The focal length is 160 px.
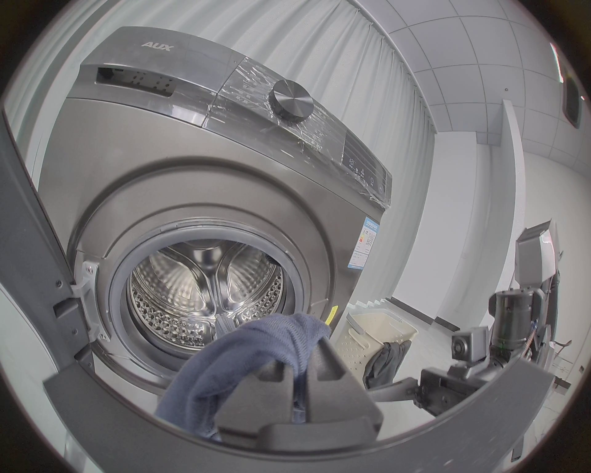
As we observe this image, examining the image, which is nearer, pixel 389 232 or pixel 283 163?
pixel 283 163

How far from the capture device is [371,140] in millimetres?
1036

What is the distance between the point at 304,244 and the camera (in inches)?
9.99

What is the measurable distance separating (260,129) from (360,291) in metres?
1.684

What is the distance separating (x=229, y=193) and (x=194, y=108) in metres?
0.104

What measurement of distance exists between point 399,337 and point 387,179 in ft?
2.751

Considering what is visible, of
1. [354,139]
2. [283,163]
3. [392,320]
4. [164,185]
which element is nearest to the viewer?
[164,185]

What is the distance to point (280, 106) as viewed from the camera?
0.149m

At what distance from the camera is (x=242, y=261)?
1.711 feet

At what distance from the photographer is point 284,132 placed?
0.172 meters

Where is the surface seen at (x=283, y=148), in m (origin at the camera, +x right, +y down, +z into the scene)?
(-0.016, -0.109, 0.182)

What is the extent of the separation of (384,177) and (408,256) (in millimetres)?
2290

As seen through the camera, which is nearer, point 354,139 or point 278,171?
point 278,171

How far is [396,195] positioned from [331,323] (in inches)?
60.12

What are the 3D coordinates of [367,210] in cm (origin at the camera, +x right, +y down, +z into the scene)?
(14.2, -5.1, 29.9)

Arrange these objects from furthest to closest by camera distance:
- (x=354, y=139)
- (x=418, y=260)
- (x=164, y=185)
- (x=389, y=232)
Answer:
(x=418, y=260) → (x=389, y=232) → (x=354, y=139) → (x=164, y=185)

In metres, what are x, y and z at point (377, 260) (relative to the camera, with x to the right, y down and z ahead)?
(0.852, 0.255, 1.538)

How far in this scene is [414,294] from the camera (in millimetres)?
1834

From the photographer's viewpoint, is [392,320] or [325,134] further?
[392,320]

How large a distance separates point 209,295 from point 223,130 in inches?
19.63

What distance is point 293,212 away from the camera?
0.227 m

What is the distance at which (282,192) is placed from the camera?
0.682 feet

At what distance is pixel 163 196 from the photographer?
0.142 m
